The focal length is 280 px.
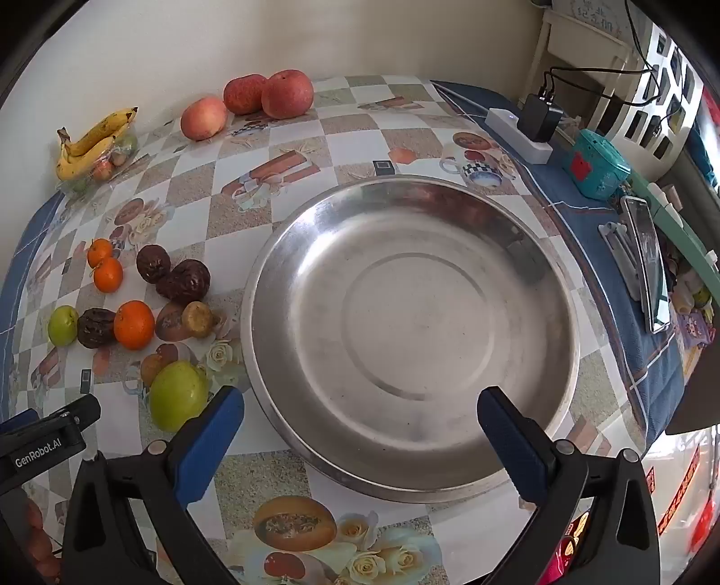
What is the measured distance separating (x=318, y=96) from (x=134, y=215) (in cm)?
33.4

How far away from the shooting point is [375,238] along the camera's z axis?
22.1 centimetres

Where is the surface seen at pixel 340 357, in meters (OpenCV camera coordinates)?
(-0.012, 0.032, 0.181)

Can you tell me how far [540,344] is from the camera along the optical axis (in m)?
0.176

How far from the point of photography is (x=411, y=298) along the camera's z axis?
201mm

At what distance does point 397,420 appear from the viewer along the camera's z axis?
16.5 centimetres

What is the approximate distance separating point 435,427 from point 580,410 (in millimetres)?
131

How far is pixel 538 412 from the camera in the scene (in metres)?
0.144

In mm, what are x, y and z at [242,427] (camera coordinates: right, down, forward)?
(-77, 78, 159)

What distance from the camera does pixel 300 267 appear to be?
0.655ft

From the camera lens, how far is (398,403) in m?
0.169

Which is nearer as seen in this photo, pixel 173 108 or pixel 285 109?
pixel 285 109

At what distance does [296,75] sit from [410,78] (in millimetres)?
232

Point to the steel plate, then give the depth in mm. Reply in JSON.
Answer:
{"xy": [558, 288], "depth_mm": 173}

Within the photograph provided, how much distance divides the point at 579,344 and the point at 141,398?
1.093 feet

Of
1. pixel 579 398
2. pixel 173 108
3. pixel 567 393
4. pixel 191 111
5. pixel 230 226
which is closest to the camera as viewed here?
pixel 567 393

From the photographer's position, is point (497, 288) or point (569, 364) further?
point (497, 288)

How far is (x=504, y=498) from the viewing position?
134mm
